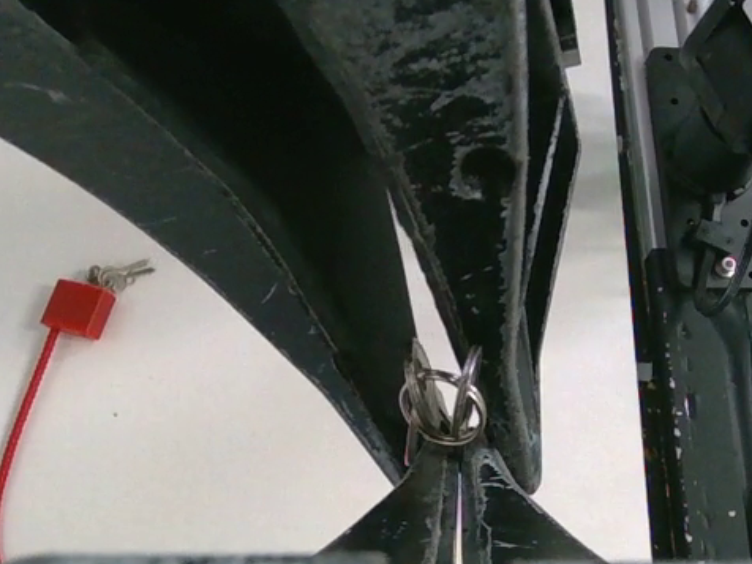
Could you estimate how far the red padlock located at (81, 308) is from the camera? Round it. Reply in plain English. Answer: The red padlock located at (81, 308) sits 42 cm from the camera.
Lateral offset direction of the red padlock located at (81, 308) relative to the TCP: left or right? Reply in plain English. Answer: To grasp the red padlock located at (81, 308), the jaws have to slide left.
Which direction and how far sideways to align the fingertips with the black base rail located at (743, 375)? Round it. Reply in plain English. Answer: In the left-right direction, the black base rail located at (743, 375) is displaced from the claw by 19 cm right.
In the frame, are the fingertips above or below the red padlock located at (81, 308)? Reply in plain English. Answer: In the frame, the fingertips are below the red padlock located at (81, 308).
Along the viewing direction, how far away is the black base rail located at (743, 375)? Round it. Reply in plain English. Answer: The black base rail located at (743, 375) lies at roughly 46 cm from the camera.
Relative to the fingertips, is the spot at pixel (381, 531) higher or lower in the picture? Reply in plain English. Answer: The spot at pixel (381, 531) is lower in the picture.
